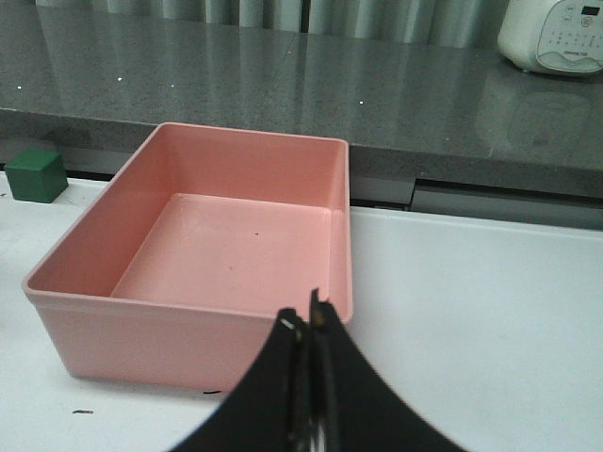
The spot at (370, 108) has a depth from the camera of 71.5 centimetres.
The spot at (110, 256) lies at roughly 45.9 centimetres from the camera.
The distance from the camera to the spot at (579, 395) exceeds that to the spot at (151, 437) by 5.7 centimetres.
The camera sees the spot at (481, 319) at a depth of 48.0 centimetres.
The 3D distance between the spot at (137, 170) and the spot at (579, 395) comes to 48.1 centimetres.
